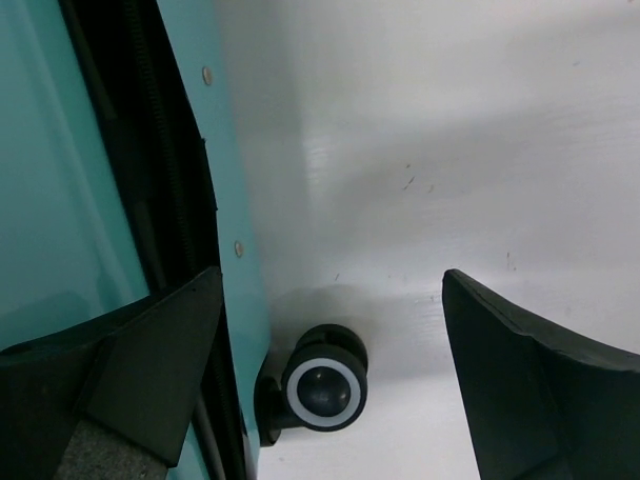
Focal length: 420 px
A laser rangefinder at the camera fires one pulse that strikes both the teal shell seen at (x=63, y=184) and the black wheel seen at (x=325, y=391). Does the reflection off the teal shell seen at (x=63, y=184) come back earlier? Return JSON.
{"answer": "yes"}

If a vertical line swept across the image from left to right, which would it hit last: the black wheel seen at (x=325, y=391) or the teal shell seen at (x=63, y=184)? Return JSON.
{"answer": "the black wheel"}

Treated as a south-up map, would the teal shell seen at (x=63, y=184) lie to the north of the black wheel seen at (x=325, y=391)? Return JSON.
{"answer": "no"}

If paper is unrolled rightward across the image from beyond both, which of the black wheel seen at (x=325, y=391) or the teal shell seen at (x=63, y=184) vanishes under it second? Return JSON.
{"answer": "the black wheel"}

